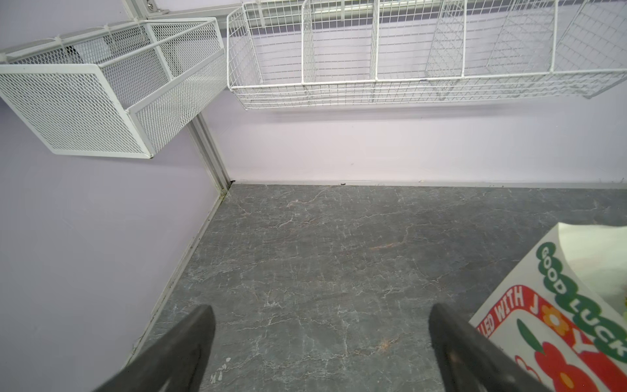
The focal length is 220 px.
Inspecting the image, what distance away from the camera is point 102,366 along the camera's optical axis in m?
0.373

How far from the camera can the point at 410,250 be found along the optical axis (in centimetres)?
46.8

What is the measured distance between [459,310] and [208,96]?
22.00 inches

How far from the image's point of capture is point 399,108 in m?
0.510

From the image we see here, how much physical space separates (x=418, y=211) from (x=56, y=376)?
692 millimetres

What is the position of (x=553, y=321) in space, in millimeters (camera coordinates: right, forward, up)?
(184, 171, -94)

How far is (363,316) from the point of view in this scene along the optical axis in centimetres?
38.9

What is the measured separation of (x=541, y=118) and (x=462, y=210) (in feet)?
0.819

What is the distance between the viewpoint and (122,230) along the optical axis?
40.7cm

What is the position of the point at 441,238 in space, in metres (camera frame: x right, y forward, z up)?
(0.271, 0.481, -0.093)

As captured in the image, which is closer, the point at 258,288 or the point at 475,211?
the point at 258,288

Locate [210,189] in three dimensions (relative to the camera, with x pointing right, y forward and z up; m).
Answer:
(-0.319, 0.652, 0.009)

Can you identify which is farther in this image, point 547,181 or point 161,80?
point 547,181

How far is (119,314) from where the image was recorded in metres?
0.400

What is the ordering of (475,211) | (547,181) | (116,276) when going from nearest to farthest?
(116,276)
(475,211)
(547,181)

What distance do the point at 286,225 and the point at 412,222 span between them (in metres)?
0.301

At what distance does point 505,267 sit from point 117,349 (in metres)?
0.737

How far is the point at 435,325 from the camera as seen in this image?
0.090m

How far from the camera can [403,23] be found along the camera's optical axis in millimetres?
401

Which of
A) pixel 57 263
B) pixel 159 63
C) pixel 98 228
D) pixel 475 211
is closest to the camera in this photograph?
pixel 57 263

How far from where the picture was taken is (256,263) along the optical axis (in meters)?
0.480

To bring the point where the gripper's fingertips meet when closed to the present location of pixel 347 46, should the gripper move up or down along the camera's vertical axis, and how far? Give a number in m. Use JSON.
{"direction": "up", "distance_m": 0.320}

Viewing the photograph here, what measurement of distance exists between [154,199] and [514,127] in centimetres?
82.2

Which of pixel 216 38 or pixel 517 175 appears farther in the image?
pixel 517 175

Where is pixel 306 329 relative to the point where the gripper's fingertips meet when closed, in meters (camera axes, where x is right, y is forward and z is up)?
(-0.019, 0.288, -0.170)

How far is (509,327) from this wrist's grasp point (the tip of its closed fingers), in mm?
242

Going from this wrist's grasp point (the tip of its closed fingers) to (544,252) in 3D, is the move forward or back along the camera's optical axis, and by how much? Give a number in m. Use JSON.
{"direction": "forward", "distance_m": 0.087}
